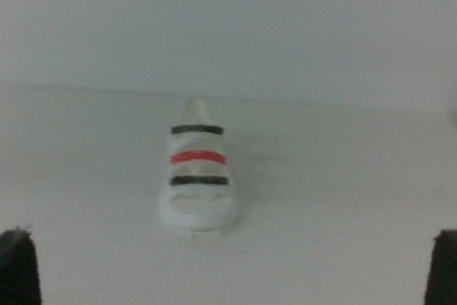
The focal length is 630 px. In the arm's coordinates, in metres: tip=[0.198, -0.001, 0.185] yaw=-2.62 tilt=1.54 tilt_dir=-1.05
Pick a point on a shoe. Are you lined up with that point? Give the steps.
Shoe: pixel (200, 179)
Where the gripper would land if lowered straight down: below the image
Error right in the image ≈ -0.010 m
Error up in the image ≈ 0.293 m
Image right, in the arm's axes = (cos(yaw), sin(yaw)) = (cos(-2.62), sin(-2.62)) = (-0.867, -0.498)
Image up, in the arm's axes = (-sin(yaw), cos(yaw)) = (0.498, -0.867)
Move = error right × image right + error up × image up = -0.010 × (-0.867, -0.498) + 0.293 × (0.498, -0.867) = (0.155, -0.249) m
Goal = tip + move = (0.198, -0.001) + (0.155, -0.249) = (0.353, -0.250) m
Distance to move = √(0.155² + (-0.249)²) = 0.293 m
Lined up (within 0.02 m)? 0.293 ≥ 0.02, so no
